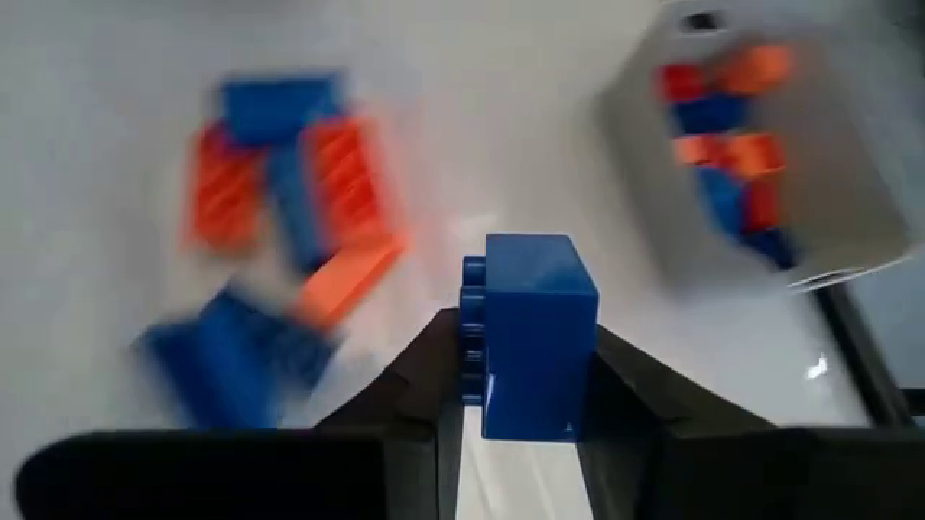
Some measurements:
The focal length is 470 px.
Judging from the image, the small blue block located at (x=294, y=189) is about 6.7 centimetres long.
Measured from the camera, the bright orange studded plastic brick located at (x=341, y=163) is 23.9 centimetres away.
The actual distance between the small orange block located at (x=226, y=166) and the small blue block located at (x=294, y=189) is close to 4.0 centimetres.
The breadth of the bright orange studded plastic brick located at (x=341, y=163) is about 3.0 centimetres.
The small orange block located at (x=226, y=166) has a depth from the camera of 24.2 centimetres.
